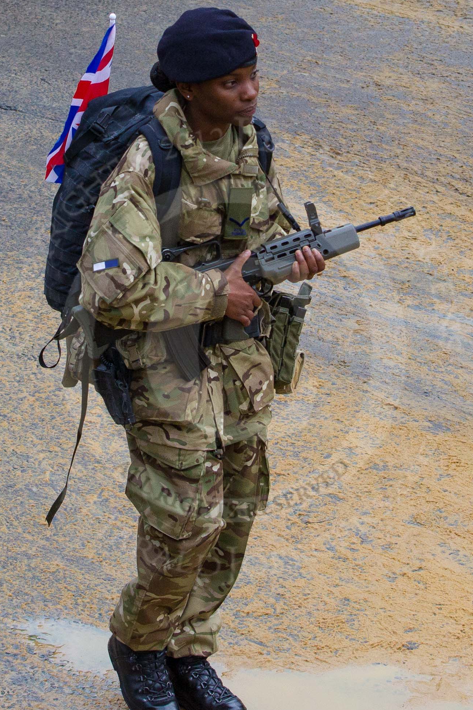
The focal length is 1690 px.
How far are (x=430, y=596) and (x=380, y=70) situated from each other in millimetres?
10857

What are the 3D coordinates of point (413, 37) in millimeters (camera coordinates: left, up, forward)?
(-1965, 3519, 18756)

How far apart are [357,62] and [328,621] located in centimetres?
1152

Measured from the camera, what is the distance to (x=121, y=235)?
470cm

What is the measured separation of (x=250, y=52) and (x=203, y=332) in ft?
2.99

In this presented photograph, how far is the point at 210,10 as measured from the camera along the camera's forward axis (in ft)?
16.7

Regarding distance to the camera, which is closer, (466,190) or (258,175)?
(258,175)

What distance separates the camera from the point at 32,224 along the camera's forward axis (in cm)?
1279

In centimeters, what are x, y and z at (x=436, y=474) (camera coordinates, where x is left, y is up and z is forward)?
(-111, -66, 943)

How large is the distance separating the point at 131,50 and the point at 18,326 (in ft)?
25.0

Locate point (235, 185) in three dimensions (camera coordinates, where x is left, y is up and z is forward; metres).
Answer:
(0.00, 0.52, 5.21)

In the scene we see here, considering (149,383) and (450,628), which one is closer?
(149,383)

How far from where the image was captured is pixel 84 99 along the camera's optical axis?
18.8 feet

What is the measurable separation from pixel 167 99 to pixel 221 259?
567 mm

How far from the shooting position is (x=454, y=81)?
17432 mm

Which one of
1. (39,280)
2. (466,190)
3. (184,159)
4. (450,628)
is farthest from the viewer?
(466,190)

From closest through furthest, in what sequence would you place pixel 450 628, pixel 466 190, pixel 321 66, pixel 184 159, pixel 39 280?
pixel 184 159
pixel 450 628
pixel 39 280
pixel 466 190
pixel 321 66

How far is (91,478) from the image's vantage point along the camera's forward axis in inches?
343

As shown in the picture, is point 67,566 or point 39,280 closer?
point 67,566

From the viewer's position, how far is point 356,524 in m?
8.59

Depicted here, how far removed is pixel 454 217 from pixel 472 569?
6.33 m

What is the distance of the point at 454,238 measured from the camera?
13.6m

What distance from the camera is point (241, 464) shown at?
5.69m
